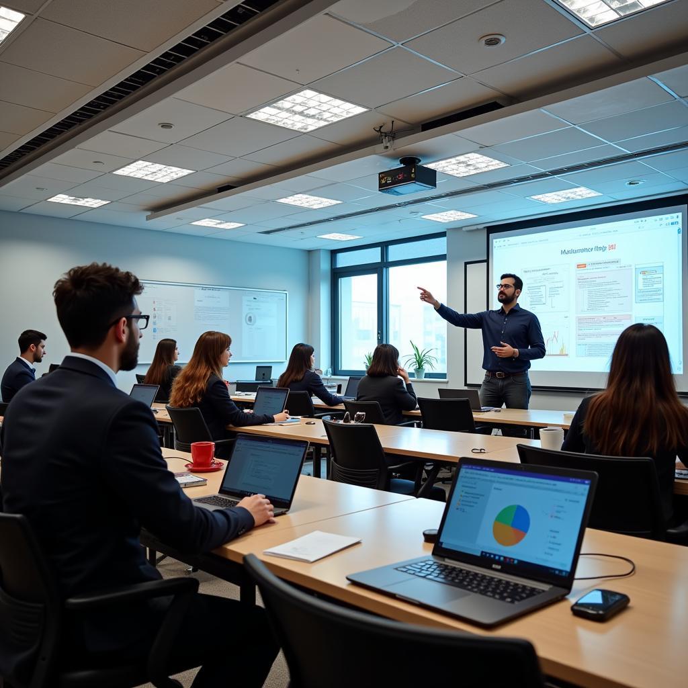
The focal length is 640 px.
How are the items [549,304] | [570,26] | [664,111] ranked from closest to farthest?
[570,26] < [664,111] < [549,304]

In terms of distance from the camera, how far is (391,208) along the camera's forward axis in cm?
789

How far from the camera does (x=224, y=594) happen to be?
335cm

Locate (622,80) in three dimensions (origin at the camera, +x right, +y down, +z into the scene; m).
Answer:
(1.78, -1.68, 4.10)

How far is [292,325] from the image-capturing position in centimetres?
1104

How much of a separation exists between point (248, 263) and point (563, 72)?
22.4ft

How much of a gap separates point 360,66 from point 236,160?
239 cm

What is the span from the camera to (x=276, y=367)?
10875 mm

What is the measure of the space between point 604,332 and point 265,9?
5557mm

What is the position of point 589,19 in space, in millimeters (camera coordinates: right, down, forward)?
(1375, -1815, 3596)

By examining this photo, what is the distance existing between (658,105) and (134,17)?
3530 mm

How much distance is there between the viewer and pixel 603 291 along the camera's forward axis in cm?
752

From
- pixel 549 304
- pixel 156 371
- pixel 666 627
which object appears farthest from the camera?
pixel 549 304

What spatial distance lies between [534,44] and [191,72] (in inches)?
86.4

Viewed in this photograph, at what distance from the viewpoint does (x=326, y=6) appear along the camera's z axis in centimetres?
335

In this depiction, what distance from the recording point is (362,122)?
5.18 meters

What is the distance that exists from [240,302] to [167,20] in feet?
22.1

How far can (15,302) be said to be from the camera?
26.6 feet

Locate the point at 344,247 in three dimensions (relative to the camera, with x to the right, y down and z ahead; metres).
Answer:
(0.01, -1.65, 10.98)

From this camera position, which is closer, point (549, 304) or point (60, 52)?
point (60, 52)

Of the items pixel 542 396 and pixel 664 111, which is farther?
pixel 542 396

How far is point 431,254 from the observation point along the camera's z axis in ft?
32.4

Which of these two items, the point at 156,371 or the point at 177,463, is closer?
the point at 177,463
